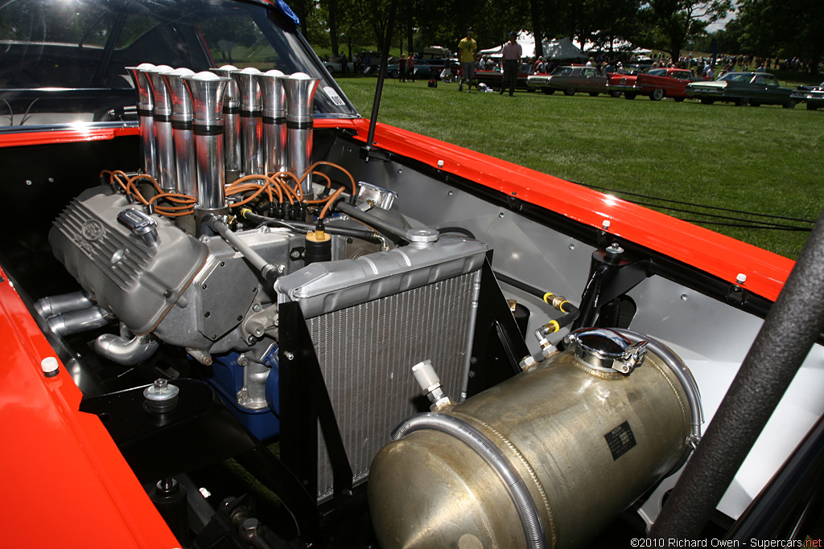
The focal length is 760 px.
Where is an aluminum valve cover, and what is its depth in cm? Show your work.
Location: (125, 258)
Edge pixels: (60, 215), (179, 296)
Size in pixels = √((179 − 60)² + (296 − 215)²) = 144 px
True size ≈ 31.6 cm
Depth = focal length × true size / size in pixels = 760 × 31.6 / 144 = 166.8 cm
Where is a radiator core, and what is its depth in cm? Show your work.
Location: (387, 363)
Edge pixels: (318, 500), (473, 271)
Size in pixels = √((473 − 318)² + (500 − 271)²) = 277 px
True size ≈ 56.2 cm
Depth = focal length × true size / size in pixels = 760 × 56.2 / 277 = 154.2 cm
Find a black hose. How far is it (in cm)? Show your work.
Location: (310, 227)
Edge pixels: (241, 215), (379, 239)
Size in pixels = √((379 − 241)² + (239 − 215)²) = 140 px
True size ≈ 32.3 cm
Depth = focal length × true size / size in pixels = 760 × 32.3 / 140 = 175.3 cm
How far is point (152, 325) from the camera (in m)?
1.638
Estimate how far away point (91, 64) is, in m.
2.218
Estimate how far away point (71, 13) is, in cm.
210.4
